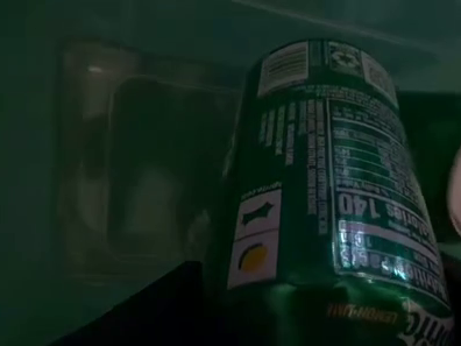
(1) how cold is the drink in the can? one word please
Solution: unknown
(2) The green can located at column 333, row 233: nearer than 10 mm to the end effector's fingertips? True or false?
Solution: False.
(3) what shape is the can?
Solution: it's a cylinder with a tapered end.
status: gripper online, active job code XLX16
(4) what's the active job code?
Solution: the active job code is XLX16.
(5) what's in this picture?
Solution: a dim, green-tinted close-up of a green drink can with printed nutrition info, with a clear, squarish plastic-looking thing behind it.
